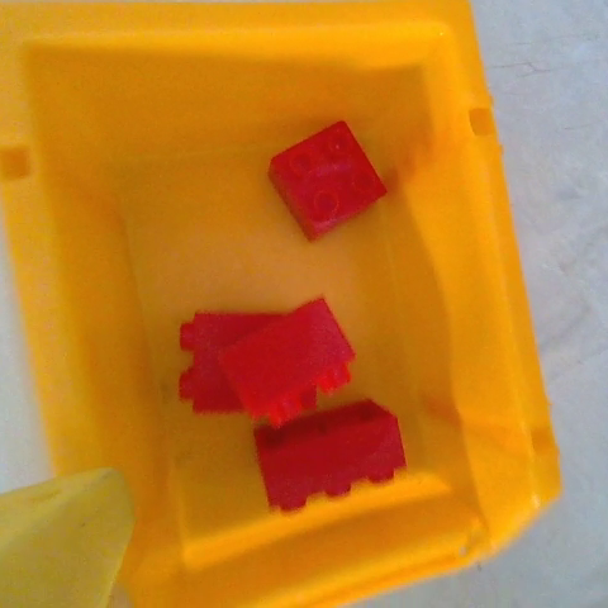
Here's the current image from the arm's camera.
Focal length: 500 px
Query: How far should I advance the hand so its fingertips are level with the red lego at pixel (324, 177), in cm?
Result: 11.3 cm.
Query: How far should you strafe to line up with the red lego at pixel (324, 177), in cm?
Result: 1.7 cm to the left.
